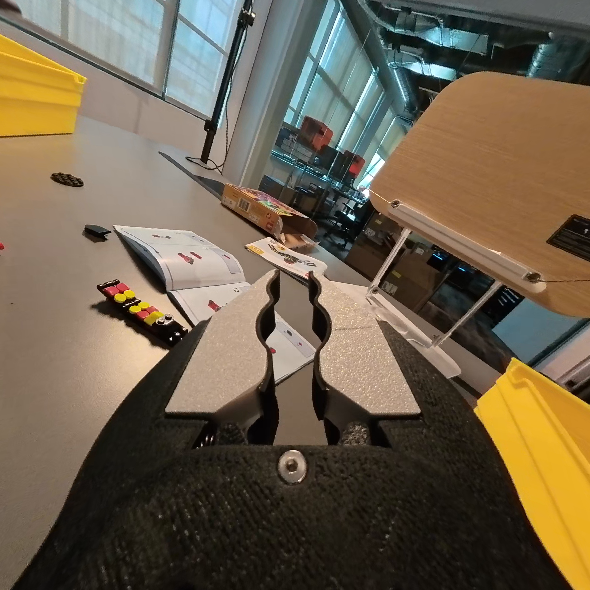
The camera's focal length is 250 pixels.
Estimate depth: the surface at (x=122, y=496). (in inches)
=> 1.9 in
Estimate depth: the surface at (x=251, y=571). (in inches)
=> 1.5 in
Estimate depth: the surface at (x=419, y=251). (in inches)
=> 144.1 in
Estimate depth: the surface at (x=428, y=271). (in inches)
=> 101.4 in
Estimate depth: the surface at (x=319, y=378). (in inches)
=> 2.9 in
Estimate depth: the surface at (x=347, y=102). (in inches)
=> 184.3 in
